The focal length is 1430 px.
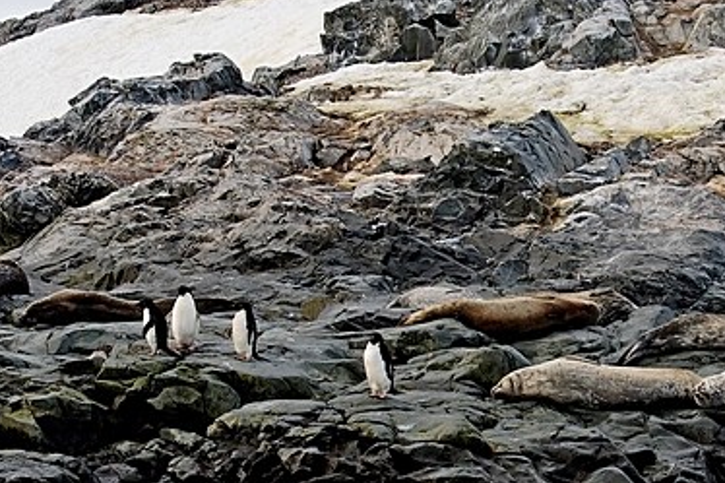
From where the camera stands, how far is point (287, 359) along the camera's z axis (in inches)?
678

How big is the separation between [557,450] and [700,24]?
99.1 feet

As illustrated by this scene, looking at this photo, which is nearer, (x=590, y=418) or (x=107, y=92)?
(x=590, y=418)

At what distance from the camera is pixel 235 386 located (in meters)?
15.9

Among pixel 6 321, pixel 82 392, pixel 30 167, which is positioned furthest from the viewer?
pixel 30 167

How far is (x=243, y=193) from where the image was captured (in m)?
26.8

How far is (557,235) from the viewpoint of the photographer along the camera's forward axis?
987 inches

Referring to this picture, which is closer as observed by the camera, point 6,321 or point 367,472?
point 367,472

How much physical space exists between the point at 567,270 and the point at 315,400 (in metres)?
9.28

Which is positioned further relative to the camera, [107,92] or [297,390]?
[107,92]

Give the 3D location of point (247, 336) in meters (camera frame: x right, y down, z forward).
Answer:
(-1.38, 1.14, 17.16)

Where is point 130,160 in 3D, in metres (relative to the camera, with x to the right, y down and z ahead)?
(-5.47, -1.90, 34.46)

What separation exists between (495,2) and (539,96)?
7453 mm

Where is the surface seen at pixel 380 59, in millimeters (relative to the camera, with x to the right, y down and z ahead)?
(643, -6088, 48474)

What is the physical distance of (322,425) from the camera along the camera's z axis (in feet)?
45.5

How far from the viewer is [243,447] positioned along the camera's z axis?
46.2 feet

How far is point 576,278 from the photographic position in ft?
75.5

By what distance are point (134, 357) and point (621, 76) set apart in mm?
24163

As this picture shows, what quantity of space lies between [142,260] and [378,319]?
20.8ft

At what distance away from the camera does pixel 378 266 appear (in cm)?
2373

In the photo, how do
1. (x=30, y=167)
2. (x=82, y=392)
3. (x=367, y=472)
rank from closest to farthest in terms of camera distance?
(x=367, y=472) < (x=82, y=392) < (x=30, y=167)

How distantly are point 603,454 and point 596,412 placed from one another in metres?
1.47

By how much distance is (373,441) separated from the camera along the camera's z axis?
13466mm
